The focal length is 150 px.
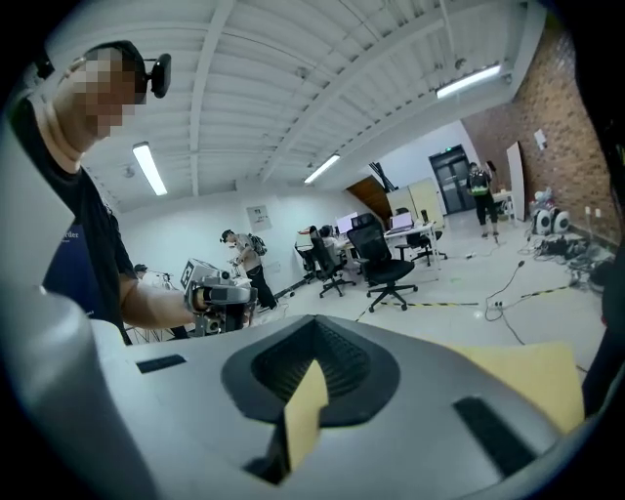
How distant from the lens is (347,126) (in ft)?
7.749

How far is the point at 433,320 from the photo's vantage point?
1.039m

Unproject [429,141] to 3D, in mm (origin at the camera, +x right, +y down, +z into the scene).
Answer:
(5330, -4918, 4830)

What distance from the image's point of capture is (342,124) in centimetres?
227.2

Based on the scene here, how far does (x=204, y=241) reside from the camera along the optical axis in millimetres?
2608

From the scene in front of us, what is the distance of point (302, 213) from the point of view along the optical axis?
4.122 meters

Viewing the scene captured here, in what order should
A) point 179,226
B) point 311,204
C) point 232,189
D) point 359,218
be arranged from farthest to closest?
point 311,204, point 232,189, point 179,226, point 359,218

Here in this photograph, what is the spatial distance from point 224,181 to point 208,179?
0.399 meters

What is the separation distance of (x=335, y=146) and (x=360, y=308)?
3392 mm

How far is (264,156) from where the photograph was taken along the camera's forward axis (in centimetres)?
262.9

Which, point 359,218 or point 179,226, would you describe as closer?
point 359,218

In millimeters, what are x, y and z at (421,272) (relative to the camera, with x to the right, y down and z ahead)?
(1682, 393, 1980)

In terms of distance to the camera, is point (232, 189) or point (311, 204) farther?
point (311, 204)

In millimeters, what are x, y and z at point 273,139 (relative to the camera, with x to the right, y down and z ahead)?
(-694, -1915, 2206)

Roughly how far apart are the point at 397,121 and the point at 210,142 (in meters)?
3.333

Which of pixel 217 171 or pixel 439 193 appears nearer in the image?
pixel 217 171

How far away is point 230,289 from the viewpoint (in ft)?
0.676

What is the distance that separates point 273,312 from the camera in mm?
2293

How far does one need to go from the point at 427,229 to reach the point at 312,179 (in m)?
2.871

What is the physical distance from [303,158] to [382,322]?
349.9cm

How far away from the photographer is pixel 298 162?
10.843 feet

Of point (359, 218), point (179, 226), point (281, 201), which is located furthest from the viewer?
point (281, 201)

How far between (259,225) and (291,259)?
114.8 cm
